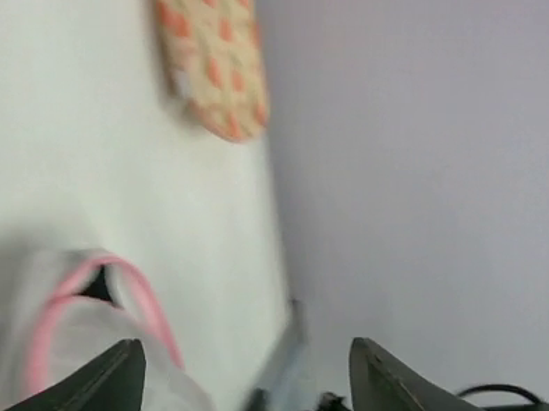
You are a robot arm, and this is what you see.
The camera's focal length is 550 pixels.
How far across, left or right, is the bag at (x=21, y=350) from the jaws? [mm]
left 111
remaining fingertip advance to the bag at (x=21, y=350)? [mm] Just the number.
66
